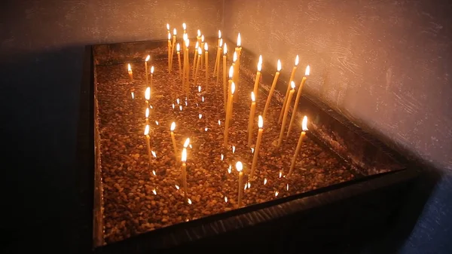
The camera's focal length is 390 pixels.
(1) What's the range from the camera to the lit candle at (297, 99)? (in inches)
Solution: 37.2 inches
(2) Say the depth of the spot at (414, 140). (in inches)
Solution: 31.4 inches
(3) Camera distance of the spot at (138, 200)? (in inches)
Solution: 30.6 inches
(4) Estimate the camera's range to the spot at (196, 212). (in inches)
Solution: 29.9 inches
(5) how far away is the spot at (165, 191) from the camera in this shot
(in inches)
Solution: 31.7 inches
